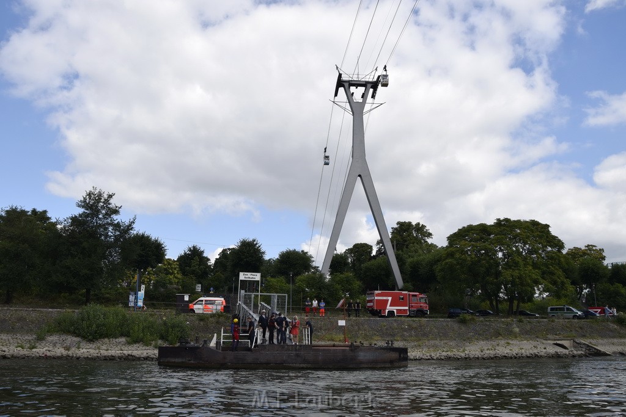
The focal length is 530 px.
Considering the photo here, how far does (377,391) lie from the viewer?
1955 cm

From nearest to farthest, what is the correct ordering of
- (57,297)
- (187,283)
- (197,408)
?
(197,408)
(57,297)
(187,283)

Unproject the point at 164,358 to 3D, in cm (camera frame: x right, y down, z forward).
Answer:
(-778, 786, 2780)

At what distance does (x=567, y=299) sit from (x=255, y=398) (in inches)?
2406

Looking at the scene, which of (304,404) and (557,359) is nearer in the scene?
(304,404)

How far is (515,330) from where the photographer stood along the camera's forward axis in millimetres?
47312

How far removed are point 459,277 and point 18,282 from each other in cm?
4241

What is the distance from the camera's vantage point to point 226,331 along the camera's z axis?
1593 inches

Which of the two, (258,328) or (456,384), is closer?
(456,384)

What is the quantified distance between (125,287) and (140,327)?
24.3 m

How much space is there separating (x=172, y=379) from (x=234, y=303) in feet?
96.3

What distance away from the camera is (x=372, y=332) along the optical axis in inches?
1731

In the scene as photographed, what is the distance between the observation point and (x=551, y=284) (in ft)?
178

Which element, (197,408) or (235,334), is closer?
(197,408)

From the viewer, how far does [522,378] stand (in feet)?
82.9

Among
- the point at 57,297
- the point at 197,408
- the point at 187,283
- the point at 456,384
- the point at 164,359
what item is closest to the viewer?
the point at 197,408

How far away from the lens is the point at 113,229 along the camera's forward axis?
4975 cm

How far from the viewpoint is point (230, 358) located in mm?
27453

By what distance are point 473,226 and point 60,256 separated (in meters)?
42.5

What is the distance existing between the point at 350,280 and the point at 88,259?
25.9m

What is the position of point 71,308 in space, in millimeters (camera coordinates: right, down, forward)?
(-19434, 8059, 42594)

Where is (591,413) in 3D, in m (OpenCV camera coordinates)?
(8.07, 5.93, 15.35)

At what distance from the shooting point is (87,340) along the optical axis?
35938mm
